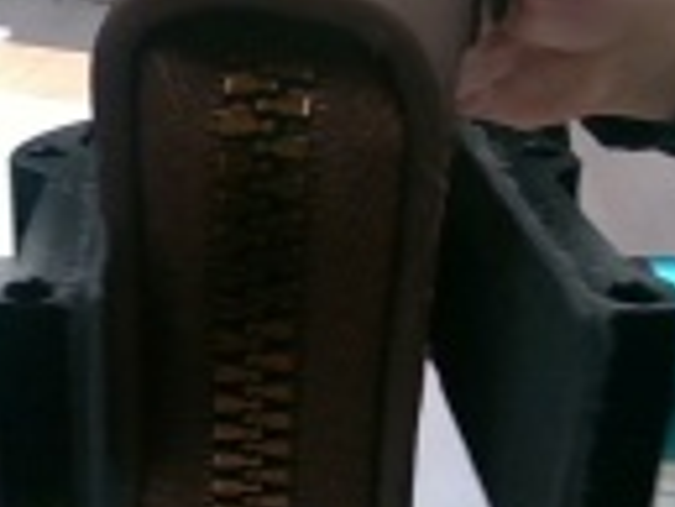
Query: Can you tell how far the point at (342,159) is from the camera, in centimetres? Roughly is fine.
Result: 8 centimeters or so.
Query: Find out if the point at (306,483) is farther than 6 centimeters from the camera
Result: yes
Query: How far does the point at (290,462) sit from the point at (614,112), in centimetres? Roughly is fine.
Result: Somewhere around 26 centimeters.
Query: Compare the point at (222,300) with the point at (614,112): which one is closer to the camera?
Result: The point at (222,300) is closer to the camera.
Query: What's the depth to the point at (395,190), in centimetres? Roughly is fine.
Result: The depth is 8 centimeters.
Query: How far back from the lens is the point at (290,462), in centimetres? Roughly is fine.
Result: Somewhere near 9 centimeters.
